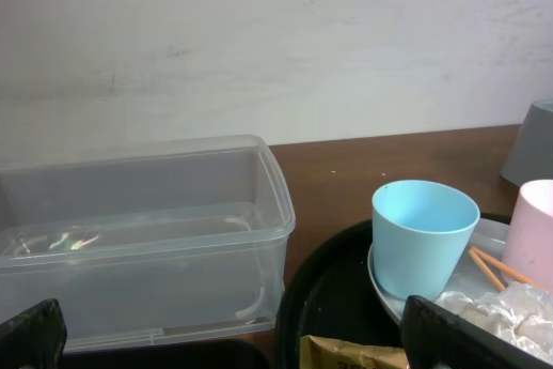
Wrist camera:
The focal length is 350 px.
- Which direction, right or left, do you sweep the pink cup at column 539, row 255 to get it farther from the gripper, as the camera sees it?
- Right.
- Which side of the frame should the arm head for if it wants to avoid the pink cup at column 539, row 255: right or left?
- Left.
